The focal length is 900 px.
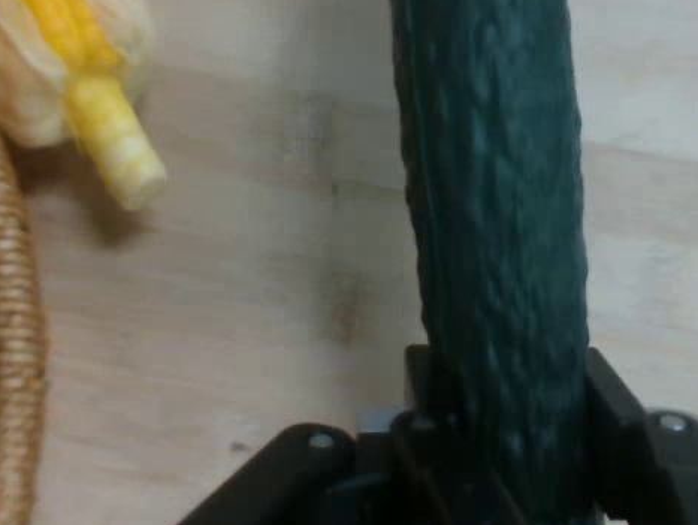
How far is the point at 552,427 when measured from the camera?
0.490 feet

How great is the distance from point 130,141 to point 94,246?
0.138ft

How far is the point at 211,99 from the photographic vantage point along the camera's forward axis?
27.1 cm

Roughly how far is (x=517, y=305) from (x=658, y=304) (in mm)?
132

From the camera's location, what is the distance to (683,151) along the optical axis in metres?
0.26

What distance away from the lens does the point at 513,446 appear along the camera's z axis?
148mm

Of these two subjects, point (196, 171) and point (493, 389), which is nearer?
point (493, 389)

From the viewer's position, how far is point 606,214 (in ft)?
0.86

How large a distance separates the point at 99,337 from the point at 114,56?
0.273 feet

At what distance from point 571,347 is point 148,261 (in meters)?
0.15

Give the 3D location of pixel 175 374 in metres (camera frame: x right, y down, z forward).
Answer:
(-0.051, 0.033, 0.269)

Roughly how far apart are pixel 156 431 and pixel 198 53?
0.11m

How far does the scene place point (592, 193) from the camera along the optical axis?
0.26 m

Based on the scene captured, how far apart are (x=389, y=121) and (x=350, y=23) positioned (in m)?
0.03

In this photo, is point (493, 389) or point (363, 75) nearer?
point (493, 389)

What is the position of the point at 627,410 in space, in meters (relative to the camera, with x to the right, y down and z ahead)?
(0.044, 0.023, 0.144)

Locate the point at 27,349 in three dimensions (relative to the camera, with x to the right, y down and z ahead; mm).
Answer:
(-72, 19, 205)

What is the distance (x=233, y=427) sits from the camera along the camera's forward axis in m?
0.27

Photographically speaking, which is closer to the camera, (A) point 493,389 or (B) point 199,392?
(A) point 493,389

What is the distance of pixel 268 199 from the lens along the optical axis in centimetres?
26.9

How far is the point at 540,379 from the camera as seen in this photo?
0.487 feet
